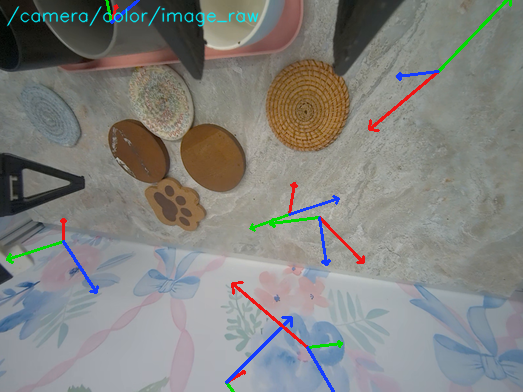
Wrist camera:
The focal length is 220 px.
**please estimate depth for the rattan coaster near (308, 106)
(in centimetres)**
Approx. 27.6 centimeters.

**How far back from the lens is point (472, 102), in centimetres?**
Approx. 23.1 centimeters.

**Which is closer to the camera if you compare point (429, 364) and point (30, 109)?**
Point (429, 364).

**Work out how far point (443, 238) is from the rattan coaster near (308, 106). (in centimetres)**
Approx. 28.3 centimeters.

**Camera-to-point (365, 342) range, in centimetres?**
Approx. 35.7 centimeters.

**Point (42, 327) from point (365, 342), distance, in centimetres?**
Approx. 60.2 centimeters.

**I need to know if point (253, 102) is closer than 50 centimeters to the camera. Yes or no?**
Yes.

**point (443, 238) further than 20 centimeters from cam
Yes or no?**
Yes.

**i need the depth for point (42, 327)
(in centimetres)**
Approx. 45.5 centimeters.

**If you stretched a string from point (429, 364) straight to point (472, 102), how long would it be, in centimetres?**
Approx. 34.7 centimeters.

